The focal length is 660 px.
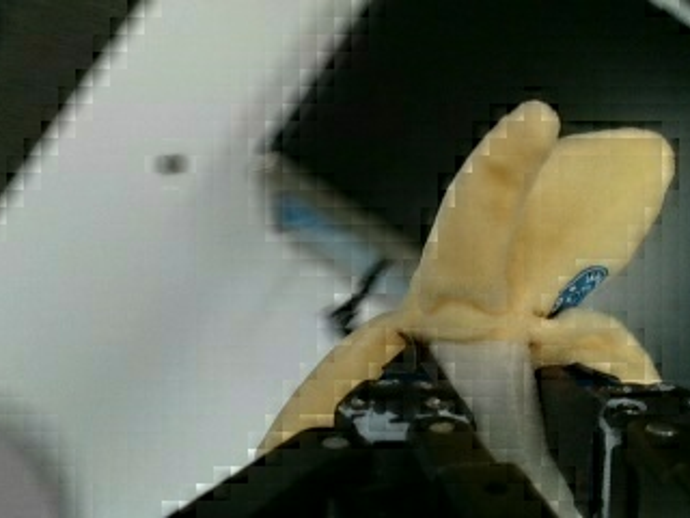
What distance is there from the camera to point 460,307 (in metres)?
0.174

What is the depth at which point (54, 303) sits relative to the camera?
19.54 inches

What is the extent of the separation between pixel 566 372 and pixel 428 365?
0.032 metres

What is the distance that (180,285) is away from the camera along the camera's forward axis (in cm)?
49.5

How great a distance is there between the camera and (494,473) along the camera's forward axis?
0.297 feet

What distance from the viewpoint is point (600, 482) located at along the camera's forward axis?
0.425 feet

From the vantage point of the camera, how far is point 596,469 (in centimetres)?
13.2

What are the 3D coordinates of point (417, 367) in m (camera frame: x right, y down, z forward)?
(0.017, 0.026, 0.158)

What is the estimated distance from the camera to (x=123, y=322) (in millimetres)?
496

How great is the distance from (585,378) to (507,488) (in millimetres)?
64

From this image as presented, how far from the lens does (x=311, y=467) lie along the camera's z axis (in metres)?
0.101

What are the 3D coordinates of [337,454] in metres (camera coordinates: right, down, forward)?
(-0.001, 0.031, 0.105)

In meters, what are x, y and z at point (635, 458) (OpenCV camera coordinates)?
(0.051, 0.035, 0.118)

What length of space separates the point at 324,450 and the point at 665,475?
0.053m

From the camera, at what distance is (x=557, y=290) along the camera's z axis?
0.183 metres

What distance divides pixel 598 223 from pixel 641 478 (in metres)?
0.087
